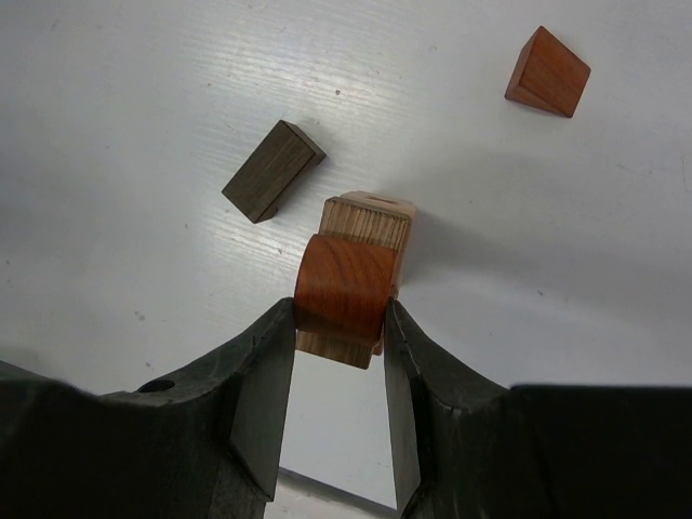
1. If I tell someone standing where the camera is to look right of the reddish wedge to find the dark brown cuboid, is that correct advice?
no
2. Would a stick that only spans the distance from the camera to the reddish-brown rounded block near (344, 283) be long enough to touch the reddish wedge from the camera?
no
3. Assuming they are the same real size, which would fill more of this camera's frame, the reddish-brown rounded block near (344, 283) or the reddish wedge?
the reddish-brown rounded block
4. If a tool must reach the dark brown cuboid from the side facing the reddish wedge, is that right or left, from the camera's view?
right
